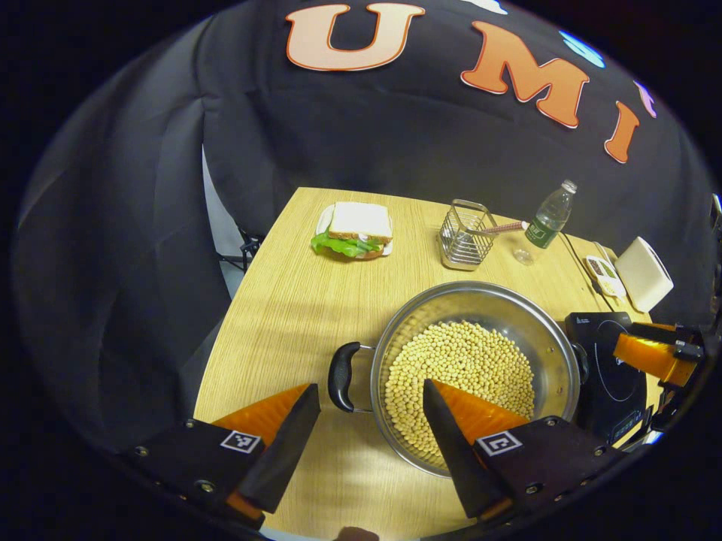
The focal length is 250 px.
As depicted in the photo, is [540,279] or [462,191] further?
[462,191]

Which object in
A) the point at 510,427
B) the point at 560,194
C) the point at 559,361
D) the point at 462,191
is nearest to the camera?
the point at 510,427

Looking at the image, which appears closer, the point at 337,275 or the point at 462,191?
the point at 337,275

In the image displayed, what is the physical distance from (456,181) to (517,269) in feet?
0.996

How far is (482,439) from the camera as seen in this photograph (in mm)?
62

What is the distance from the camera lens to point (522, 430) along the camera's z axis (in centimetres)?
5.8

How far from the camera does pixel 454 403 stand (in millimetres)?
106

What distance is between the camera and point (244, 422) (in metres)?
0.080

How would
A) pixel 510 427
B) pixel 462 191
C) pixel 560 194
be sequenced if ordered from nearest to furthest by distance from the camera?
pixel 510 427 → pixel 560 194 → pixel 462 191

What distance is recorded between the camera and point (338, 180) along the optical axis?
59.5 cm

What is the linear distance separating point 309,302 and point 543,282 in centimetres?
46.0

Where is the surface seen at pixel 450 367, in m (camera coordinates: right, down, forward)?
(0.112, 0.140, 0.267)

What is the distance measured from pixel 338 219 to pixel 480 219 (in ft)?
0.920

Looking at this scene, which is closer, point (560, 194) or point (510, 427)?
point (510, 427)

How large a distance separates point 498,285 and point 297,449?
0.297 metres

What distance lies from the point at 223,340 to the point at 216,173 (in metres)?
0.570

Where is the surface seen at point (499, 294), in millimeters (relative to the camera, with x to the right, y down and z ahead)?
(180, 36, 277)

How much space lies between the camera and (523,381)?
0.239 meters

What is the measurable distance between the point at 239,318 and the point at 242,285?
0.068m

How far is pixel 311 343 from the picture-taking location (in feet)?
0.967

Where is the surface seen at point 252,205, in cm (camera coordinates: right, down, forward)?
(-34.2, -23.2, 67.8)

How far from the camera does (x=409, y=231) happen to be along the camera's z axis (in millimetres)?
481

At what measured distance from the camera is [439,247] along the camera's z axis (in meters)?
0.446
